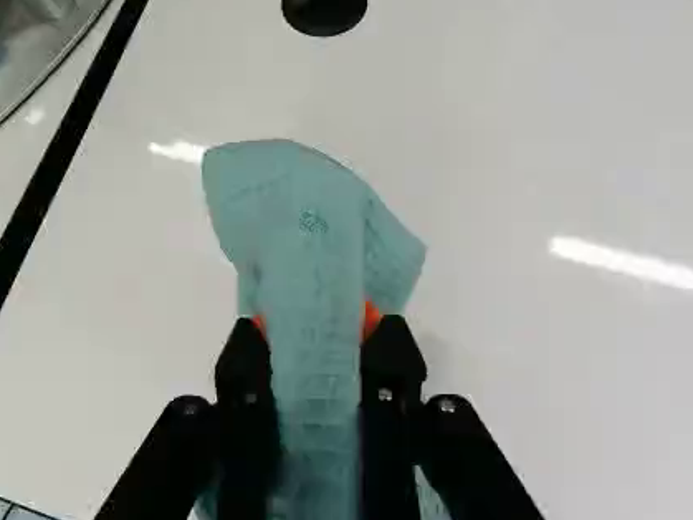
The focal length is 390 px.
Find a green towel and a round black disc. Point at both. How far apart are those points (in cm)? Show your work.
Green towel: pixel (316, 247), depth ≈ 12.5 cm
Round black disc: pixel (323, 2), depth ≈ 40.8 cm
Gap in the image plane ≈ 24.7 cm
Depth gap = 40.8 − 12.5 = 28.3 cm
Distance = √(gap in the image plane² + depth gap²) = √(24.7² + 28.3²) = 37.6 cm
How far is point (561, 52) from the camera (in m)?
0.377
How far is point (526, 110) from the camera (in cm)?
36.1
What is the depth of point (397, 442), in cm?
11.0
